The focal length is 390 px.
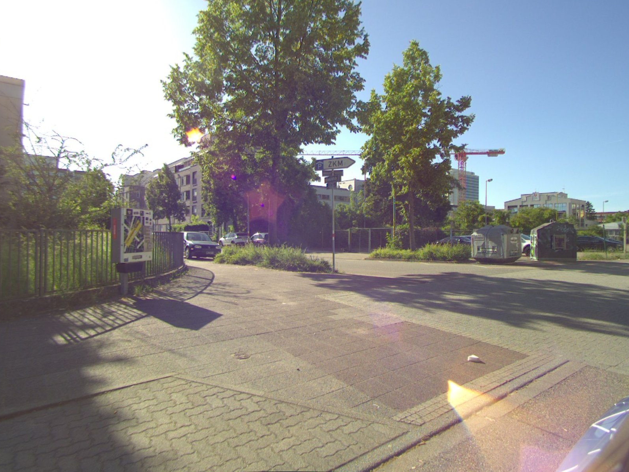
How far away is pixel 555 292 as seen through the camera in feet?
29.6

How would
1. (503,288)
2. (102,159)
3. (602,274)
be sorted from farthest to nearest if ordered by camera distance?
(602,274) → (102,159) → (503,288)

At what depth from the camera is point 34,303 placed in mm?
5899

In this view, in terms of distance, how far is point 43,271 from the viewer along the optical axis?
6.85 meters

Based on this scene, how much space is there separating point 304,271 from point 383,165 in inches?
400

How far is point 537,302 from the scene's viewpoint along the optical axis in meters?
7.85

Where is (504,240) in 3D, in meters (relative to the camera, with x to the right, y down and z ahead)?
(7.81, 0.19, 16.62)

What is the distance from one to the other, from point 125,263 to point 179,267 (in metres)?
4.37

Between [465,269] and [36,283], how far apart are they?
12.3 meters

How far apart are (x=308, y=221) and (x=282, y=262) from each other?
27676mm

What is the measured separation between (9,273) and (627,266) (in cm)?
1922

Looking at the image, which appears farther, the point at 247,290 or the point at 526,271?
the point at 526,271

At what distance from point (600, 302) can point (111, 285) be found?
9.60 m

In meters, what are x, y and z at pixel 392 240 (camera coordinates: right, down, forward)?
(5.00, 0.29, 25.63)

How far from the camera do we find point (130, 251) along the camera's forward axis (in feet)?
24.2

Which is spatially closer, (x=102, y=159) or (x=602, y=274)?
(x=102, y=159)

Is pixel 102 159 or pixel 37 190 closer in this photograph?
pixel 37 190

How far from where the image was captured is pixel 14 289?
597 centimetres

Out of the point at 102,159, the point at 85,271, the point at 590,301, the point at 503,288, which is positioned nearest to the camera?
the point at 85,271

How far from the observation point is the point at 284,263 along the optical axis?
520 inches

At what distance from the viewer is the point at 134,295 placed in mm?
7581

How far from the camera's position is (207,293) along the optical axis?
7.87 metres

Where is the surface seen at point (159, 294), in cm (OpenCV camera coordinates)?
(-309, 111, 760)
